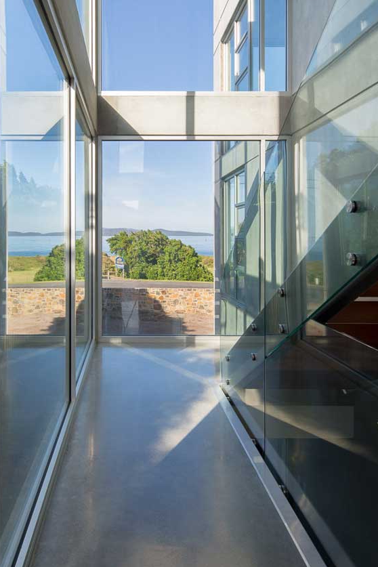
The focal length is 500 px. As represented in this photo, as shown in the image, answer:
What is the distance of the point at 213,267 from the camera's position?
6.38 m

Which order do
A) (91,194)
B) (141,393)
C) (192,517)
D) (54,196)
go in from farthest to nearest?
(91,194), (141,393), (54,196), (192,517)

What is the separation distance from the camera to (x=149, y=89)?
6028 mm

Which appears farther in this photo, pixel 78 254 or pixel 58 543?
pixel 78 254

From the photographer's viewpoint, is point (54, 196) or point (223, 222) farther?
point (223, 222)

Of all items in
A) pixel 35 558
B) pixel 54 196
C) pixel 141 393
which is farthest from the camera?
pixel 141 393

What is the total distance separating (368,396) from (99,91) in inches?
204

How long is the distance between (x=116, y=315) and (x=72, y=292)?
280 centimetres

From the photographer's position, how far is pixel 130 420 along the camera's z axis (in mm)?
3628

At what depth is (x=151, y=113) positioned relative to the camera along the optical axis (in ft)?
19.4

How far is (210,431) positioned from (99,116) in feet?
13.2

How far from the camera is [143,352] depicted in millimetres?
5805

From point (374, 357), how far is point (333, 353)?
19.1 inches

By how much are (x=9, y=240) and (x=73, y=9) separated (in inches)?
84.1

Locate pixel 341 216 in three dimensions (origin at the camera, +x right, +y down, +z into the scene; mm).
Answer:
(627, -281, 2085)

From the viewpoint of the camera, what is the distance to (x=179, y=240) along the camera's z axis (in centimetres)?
628

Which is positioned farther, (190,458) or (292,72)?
(292,72)

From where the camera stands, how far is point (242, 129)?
597cm

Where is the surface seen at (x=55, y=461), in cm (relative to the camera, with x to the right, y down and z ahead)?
(-72, 95, 274)

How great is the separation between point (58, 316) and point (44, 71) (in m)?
1.42

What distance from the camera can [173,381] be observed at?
4647 mm

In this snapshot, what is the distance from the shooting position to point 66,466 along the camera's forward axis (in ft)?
9.44

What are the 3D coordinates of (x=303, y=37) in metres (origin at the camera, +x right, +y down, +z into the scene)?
(1.30, -2.78, 5.51)
